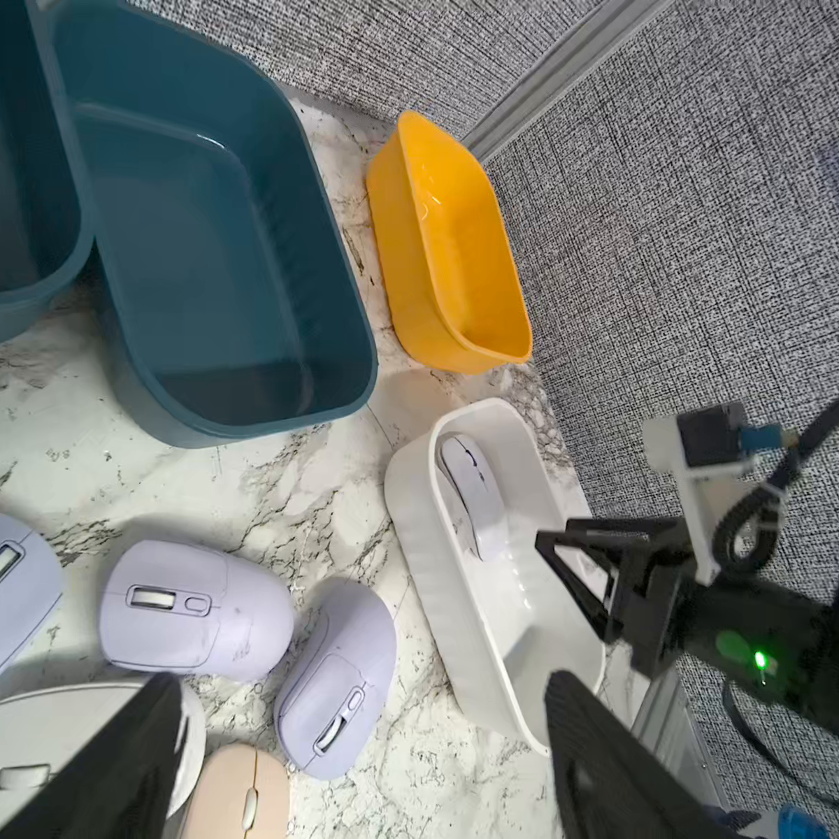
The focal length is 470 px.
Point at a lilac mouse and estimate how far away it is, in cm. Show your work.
Location: (198, 610)
Edge pixels: (103, 600), (293, 621)
Apparent size = √((293 - 103)² + (621 - 600)²) = 191 px
Actual size ≈ 9.5 cm
Distance = focal length · actual size / apparent size = 470 · 9.5 / 191 = 23.4 cm
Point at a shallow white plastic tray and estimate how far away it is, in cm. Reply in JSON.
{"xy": [505, 619], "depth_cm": 42.9}
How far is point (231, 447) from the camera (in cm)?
29.6
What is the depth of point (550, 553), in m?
0.305
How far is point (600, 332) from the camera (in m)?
0.628
